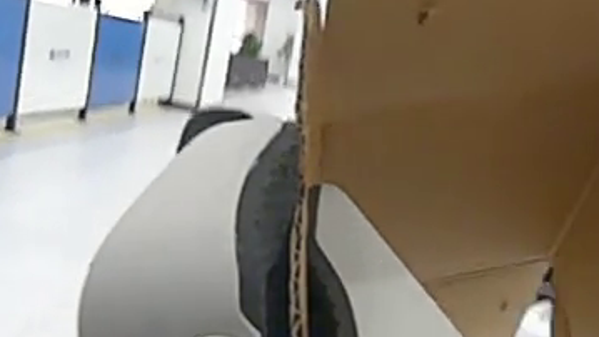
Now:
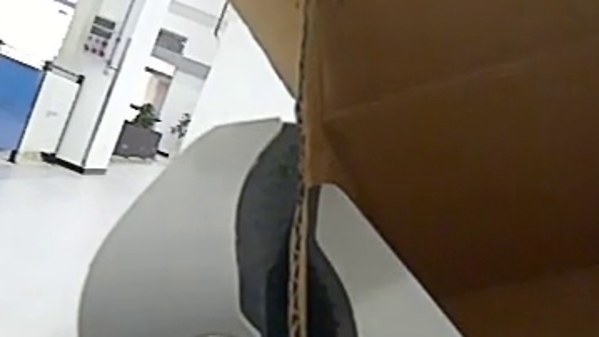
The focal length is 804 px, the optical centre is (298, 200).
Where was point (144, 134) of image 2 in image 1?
[251, 63]
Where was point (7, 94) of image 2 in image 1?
[115, 48]
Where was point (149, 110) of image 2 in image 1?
[252, 39]
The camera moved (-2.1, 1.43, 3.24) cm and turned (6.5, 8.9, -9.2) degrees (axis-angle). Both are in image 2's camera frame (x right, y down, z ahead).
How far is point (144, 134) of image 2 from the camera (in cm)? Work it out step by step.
Match in image 1: (251, 63)
Lens distortion: small
With the camera's turn undone = (251, 63) rotated by (-6.5, -8.9, 9.2) degrees = (141, 138)
Parallax in y = 138 - 134 = 4 px, too small to triangulate
Estimated depth ~ 758.6 cm
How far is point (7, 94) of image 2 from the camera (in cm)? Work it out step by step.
Match in image 1: (115, 48)
Lens distortion: small
With the camera's turn undone = (115, 48) rotated by (-6.5, -8.9, 9.2) degrees = (3, 98)
Parallax in x = 3 - 7 = -4 px, too small to triangulate
Estimated depth ~ 631.0 cm
